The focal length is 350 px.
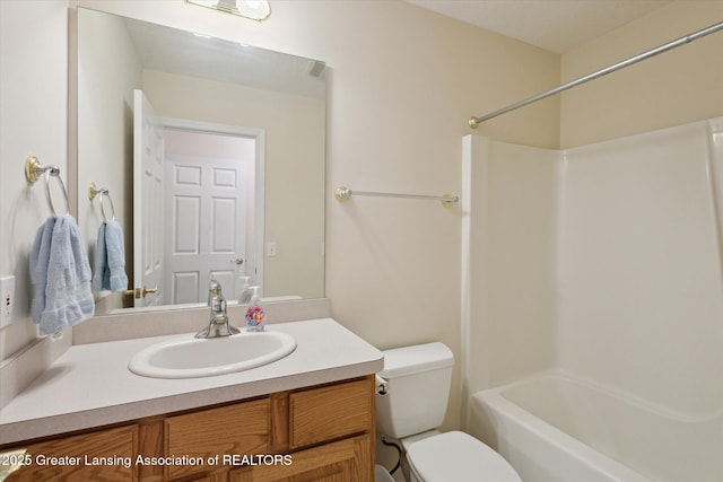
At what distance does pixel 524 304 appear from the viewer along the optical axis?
2094 millimetres

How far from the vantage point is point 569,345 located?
2.16m

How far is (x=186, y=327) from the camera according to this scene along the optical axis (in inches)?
53.0

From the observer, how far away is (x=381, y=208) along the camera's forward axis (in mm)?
1718

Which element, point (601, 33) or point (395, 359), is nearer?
point (395, 359)

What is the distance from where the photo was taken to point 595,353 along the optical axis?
2.03 metres

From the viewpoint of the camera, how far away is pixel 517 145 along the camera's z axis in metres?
2.08

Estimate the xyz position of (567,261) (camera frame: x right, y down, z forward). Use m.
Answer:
(1.28, 0.13, 2.19)

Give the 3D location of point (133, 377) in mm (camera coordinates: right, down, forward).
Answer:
(-601, 361, 936)

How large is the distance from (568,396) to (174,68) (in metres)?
2.56

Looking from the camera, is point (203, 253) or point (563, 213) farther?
point (563, 213)

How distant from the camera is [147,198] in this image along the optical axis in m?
1.34

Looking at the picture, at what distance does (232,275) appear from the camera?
1.46m

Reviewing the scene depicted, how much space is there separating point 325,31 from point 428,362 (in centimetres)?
154

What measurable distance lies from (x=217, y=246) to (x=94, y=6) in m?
0.93

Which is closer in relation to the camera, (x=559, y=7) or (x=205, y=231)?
(x=205, y=231)

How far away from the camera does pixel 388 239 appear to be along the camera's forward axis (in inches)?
68.6

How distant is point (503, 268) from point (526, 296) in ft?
0.85

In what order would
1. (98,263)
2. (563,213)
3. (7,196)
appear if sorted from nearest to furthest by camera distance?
(7,196) < (98,263) < (563,213)

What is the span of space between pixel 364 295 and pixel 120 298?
3.21 ft

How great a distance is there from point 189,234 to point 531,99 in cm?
163

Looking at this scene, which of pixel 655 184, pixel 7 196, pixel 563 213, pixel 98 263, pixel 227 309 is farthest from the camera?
pixel 563 213

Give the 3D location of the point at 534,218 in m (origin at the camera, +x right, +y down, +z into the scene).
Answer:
(1.04, -0.14, 2.13)
